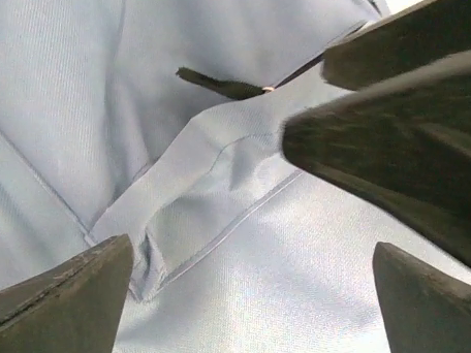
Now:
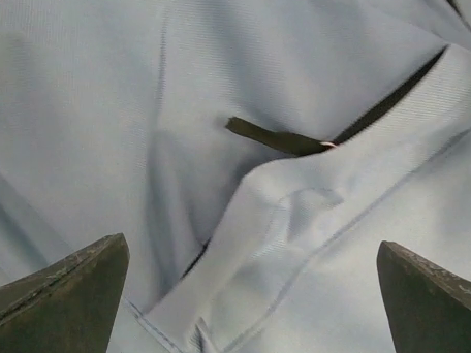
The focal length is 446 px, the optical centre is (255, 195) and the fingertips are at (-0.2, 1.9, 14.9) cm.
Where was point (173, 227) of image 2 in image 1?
[126, 143]
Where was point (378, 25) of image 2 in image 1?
[311, 0]
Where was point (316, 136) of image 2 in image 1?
[258, 84]
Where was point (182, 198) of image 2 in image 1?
[135, 124]
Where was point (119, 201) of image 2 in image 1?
[75, 117]
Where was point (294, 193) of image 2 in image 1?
[238, 140]
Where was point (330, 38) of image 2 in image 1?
[271, 7]
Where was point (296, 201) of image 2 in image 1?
[239, 148]
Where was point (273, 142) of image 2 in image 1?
[218, 89]
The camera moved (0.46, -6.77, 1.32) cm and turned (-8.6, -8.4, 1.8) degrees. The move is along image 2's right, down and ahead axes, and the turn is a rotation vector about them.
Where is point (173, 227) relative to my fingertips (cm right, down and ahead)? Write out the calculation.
Match in image 1: (126, 143)
Lens distortion: small
Without the rotation = (126, 143) rotated by (8.6, 8.4, -1.8) degrees = (189, 79)
Parallax in y = 79 − 227 = -148 px
Pixels from centre = 79 − 195 = -116 px
Depth = (focal length × move down − pixels from centre × move ahead) ÷ parallax = (446 × (-6.77) − (-116) × 1.32) ÷ (-148) = (-3019.42 − (-153.12)) ÷ (-148) = -2866.3 ÷ (-148) = 19.4 cm
Right of the camera = (x − centre x) × depth ÷ focal length = (173 − 255) × 19.4 ÷ 446 = -3.6 cm
Down from the camera = (y − centre y) × depth ÷ focal length = (227 − 195) × 19.4 ÷ 446 = 1.4 cm
From the fingertips = (right, down, depth) − fingertips = (-3.6, 1.4, 19.4) − (-0.2, 1.9, 14.9) = (-3.4, -0.5, 4.5) cm
Between the fingers? no
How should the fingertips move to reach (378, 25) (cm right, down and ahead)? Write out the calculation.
Match in image 1: (311, 0)
Lens distortion: small
Without the rotation = (311, 0) rotated by (8.6, 8.4, -1.8) degrees = (379, -97)
Parallax in y = -97 − 25 = -122 px
Pixels from centre = -97 − 195 = -292 px
Depth = (focal length × move down − pixels from centre × move ahead) ÷ parallax = (446 × (-6.77) − (-292) × 1.32) ÷ (-122) = (-3019.42 − (-385.44)) ÷ (-122) = -2633.98 ÷ (-122) = 21.6 cm
Right of the camera = (x − centre x) × depth ÷ focal length = (378 − 255) × 21.6 ÷ 446 = 6.0 cm
Down from the camera = (y − centre y) × depth ÷ focal length = (25 − 195) × 21.6 ÷ 446 = -8.2 cm
From the fingertips = (right, down, depth) − fingertips = (6.0, -8.2, 21.6) − (-0.2, 1.9, 14.9) = (6.2, -10.1, 6.7) cm
Between the fingers? no
